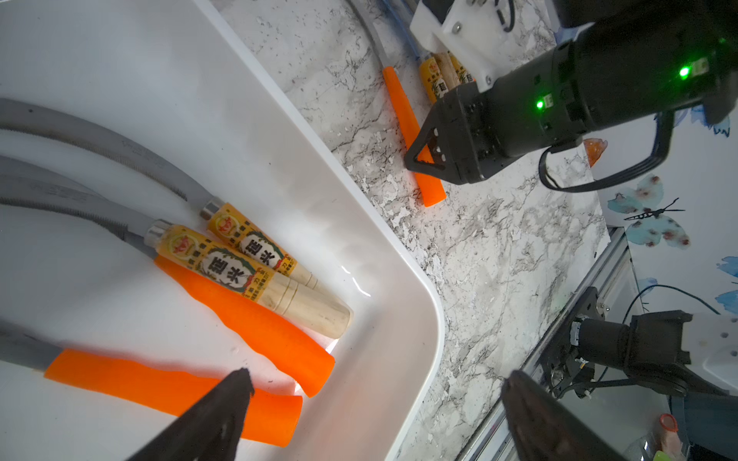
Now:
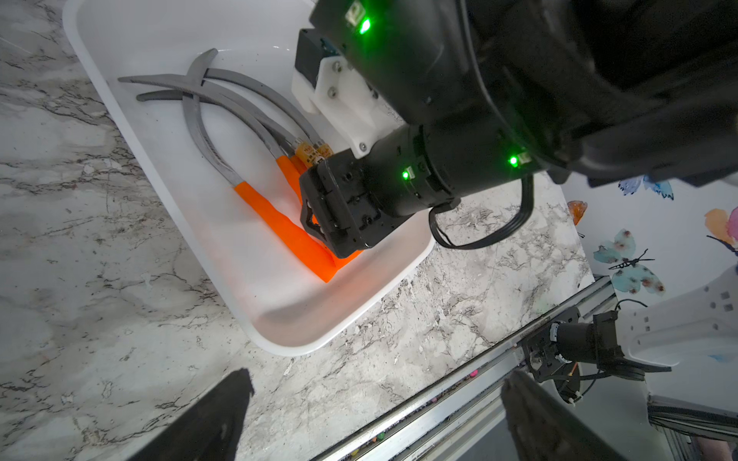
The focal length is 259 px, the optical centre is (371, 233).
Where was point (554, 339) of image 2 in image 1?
[575, 343]
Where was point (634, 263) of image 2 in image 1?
[658, 214]
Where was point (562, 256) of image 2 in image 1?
[579, 225]
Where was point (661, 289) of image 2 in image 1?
[685, 243]
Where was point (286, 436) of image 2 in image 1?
out of view
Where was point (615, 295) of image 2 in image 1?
[628, 248]
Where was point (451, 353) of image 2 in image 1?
[465, 419]
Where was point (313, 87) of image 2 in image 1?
moved
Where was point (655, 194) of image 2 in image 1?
[705, 130]
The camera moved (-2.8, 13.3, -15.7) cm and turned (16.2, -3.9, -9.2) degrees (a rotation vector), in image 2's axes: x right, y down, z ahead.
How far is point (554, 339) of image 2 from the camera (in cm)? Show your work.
Same point in image 1: (575, 343)
Lens distortion: small, but non-square pixels can throw off triangulation
Depth ≈ 47.4 cm
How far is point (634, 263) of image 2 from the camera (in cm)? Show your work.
Same point in image 1: (658, 214)
Lens distortion: small
With the camera's turn undone = (658, 214) rotated by (-16.2, 3.9, 9.2) degrees = (709, 344)
Disparity in y = 344 - 263 = 81 px
Pixels from centre = 344 - 233 = 111 px
Depth = (focal length × move down - pixels from centre × move ahead) / disparity = (259 × 13.3 - 111 × (-15.7)) / 81 = (3444.7 - (-1742.7)) / 81 = 5187.4 / 81 = 64.0 cm
